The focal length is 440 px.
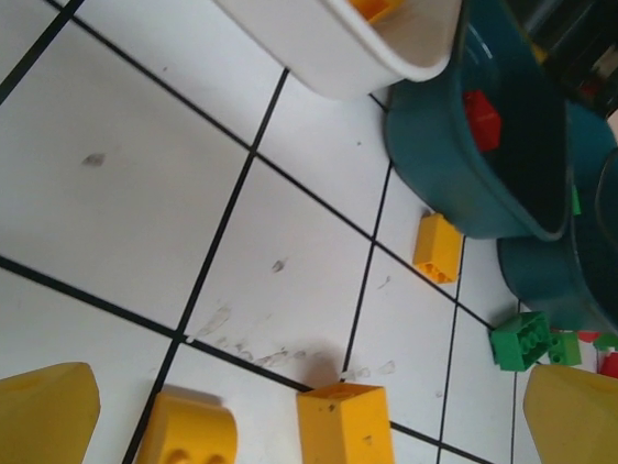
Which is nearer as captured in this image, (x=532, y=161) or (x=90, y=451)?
(x=90, y=451)

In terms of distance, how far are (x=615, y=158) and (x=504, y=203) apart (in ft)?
1.03

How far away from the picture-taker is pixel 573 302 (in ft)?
1.16

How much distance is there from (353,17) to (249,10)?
58 millimetres

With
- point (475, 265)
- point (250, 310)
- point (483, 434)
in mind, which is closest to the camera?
point (250, 310)

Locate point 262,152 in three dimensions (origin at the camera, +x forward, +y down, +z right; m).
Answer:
(0.230, -0.042, -0.025)

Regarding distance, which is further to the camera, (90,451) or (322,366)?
(322,366)

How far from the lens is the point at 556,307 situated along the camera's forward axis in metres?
0.38

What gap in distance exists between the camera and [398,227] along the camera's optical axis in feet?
0.98

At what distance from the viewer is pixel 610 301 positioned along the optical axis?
1.411 feet

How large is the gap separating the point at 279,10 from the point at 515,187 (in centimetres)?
26.3

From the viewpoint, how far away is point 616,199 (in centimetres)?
47.7

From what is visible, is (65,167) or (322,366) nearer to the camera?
(65,167)

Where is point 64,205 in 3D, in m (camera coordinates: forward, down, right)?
(0.162, -0.010, -0.092)

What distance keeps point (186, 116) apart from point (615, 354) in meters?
0.57

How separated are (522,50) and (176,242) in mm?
398

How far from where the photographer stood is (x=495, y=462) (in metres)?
0.33

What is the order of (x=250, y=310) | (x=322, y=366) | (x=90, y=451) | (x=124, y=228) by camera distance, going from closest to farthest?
(x=90, y=451)
(x=124, y=228)
(x=250, y=310)
(x=322, y=366)

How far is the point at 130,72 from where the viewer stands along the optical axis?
189 mm

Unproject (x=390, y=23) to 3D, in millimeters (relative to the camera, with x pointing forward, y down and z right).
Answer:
(312, -151, 59)

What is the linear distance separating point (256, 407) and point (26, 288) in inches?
4.30

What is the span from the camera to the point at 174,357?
0.18 m

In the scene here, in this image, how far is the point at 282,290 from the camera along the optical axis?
8.78 inches
